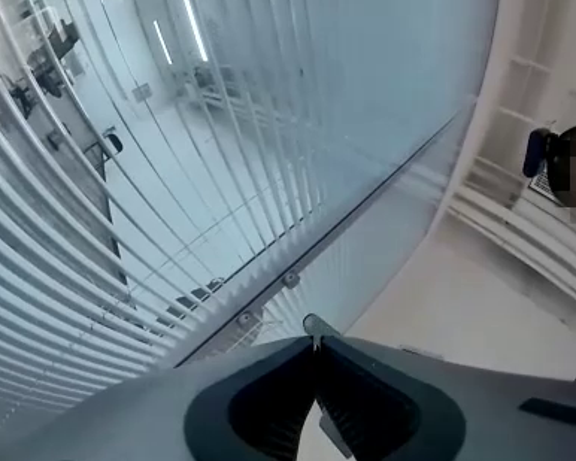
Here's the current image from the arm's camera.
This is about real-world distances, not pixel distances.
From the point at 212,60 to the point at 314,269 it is 14.8 in.
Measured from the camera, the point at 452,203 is 56.8 in away.
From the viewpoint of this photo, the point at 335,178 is 13.1 in away.
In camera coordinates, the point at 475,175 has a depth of 58.3 in.
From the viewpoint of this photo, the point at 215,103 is 6.8 in away.
